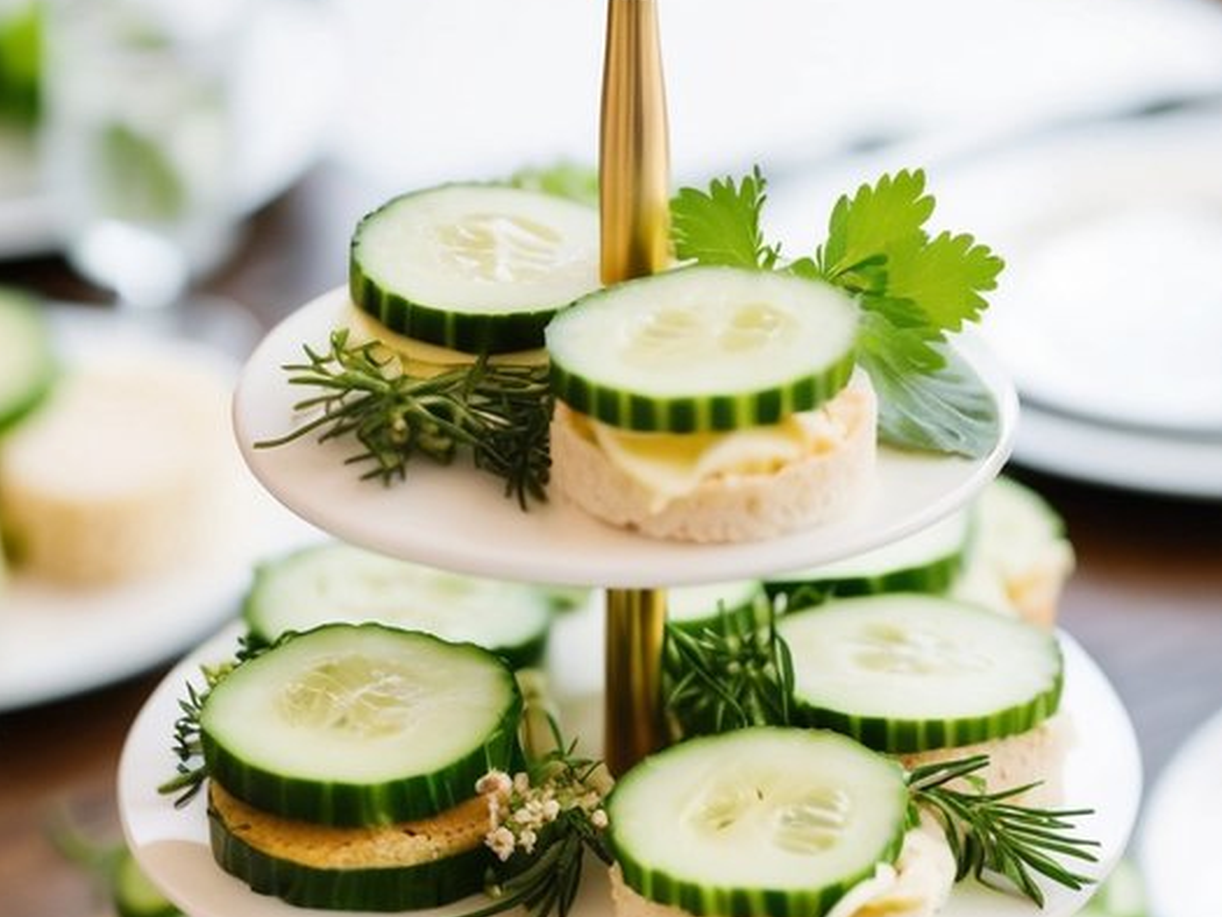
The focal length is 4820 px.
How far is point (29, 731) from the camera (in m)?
1.151
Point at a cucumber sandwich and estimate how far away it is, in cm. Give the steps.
Position in the image: (771, 859)
Edge pixels: (613, 848), (950, 871)
Apparent size = sqrt((950 - 613)**2 + (871 - 848)**2) = 338 px
Real size ~ 5.3 cm
Distance = focal length * real size / apparent size = 4820 * 5.3 / 338 = 75.6 cm
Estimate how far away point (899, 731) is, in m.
0.797
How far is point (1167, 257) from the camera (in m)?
1.325
